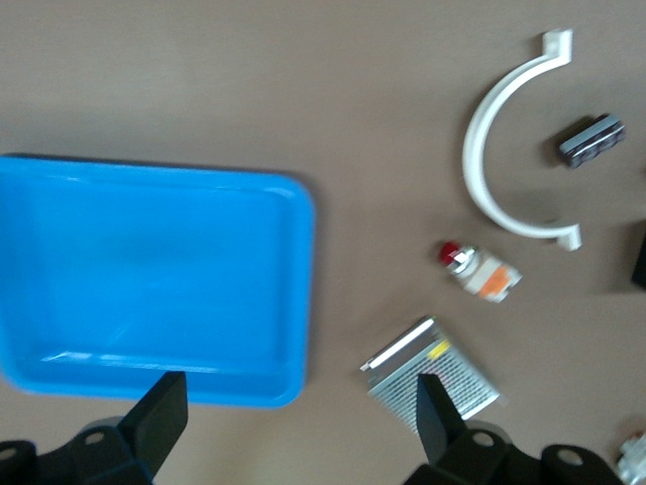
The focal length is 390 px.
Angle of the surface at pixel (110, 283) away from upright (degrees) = 90
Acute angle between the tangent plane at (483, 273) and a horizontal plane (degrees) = 6
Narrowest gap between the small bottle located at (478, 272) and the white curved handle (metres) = 0.028
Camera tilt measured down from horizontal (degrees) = 69
